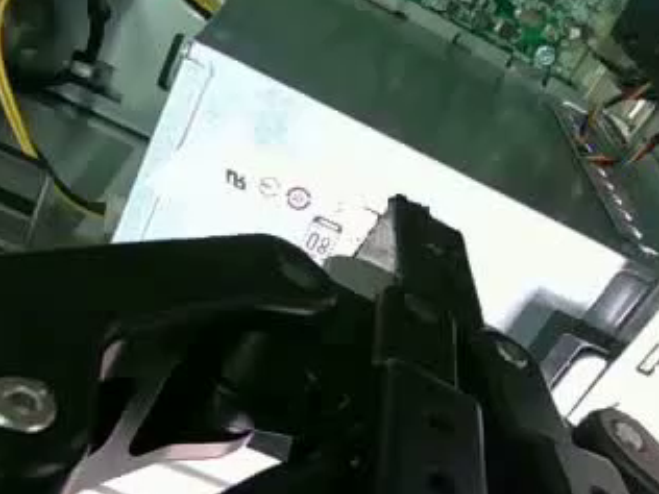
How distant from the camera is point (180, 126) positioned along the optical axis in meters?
0.215

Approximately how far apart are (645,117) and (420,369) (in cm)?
22.4

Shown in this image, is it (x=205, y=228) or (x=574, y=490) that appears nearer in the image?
(x=574, y=490)

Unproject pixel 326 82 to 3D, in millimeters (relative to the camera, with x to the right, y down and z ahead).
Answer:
(-1, -44, 227)

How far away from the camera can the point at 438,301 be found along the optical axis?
12.7 centimetres

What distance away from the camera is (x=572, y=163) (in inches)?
10.96

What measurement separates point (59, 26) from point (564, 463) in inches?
12.71

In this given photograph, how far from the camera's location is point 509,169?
0.240 metres

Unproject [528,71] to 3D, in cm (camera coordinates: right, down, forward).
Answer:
(8.5, -7.4, 35.4)

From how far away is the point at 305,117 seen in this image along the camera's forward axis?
0.213 meters

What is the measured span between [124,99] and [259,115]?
179 mm

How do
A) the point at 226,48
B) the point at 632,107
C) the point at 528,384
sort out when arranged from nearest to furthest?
the point at 528,384, the point at 226,48, the point at 632,107

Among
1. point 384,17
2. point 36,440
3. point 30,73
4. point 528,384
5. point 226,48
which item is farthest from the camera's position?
point 30,73

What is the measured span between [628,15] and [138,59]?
0.662ft

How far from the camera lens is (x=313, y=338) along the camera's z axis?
0.114 metres

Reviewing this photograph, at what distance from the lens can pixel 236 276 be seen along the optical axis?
0.112m

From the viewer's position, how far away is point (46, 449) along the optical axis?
7.4cm

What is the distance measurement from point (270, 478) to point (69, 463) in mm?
21

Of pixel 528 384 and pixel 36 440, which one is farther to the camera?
pixel 528 384

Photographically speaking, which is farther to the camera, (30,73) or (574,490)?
(30,73)

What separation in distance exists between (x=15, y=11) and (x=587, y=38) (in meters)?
0.238

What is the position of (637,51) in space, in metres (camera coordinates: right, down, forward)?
(0.098, -0.062, 0.265)

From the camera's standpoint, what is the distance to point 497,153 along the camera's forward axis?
0.249m
